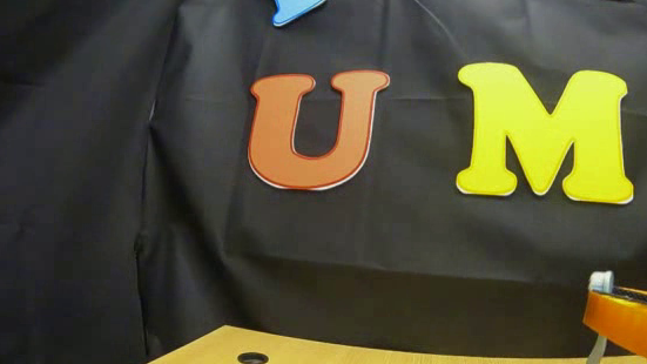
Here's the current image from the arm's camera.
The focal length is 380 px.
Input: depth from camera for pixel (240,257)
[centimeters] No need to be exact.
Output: about 71 centimeters
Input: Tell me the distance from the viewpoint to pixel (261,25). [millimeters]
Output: about 825 millimeters
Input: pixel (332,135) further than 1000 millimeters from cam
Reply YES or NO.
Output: NO
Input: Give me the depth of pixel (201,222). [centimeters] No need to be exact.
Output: about 73 centimeters
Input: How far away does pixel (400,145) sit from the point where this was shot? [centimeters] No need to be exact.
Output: about 66 centimeters
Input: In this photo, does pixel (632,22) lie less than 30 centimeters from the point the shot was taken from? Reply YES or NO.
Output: NO
